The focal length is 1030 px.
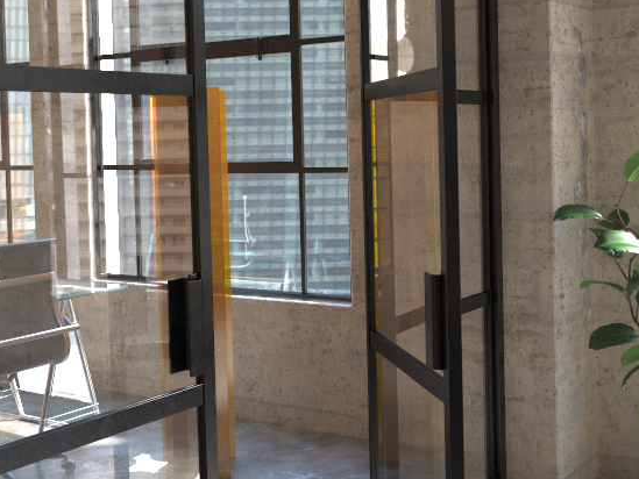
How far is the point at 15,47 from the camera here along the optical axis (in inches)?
80.2

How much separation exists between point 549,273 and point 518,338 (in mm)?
286

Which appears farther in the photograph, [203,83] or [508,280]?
[508,280]

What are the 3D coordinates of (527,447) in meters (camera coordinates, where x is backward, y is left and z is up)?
(-3.98, -0.79, -0.78)

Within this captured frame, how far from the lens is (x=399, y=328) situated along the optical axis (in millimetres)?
2899

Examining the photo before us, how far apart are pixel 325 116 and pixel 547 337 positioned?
165cm

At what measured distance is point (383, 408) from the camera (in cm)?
312

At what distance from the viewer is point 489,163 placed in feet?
12.8

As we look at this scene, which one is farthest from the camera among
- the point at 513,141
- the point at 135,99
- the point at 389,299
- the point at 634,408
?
the point at 634,408

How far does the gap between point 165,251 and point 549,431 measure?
2053mm

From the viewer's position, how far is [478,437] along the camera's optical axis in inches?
154

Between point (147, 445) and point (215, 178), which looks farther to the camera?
point (215, 178)

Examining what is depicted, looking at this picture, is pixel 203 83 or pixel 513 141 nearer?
pixel 203 83

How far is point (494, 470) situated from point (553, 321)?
621 mm

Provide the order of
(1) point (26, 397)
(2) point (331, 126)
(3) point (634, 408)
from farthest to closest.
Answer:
(2) point (331, 126), (3) point (634, 408), (1) point (26, 397)

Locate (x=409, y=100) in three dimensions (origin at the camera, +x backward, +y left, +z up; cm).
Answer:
(-270, -24, 37)

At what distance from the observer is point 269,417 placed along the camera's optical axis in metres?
5.22

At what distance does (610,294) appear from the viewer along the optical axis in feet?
13.8

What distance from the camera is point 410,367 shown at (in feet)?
9.13

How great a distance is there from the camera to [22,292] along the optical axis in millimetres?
2081

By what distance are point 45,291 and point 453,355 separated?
948 millimetres

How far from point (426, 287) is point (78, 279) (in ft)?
2.74

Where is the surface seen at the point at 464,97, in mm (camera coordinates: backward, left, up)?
(-3715, -525, 515)
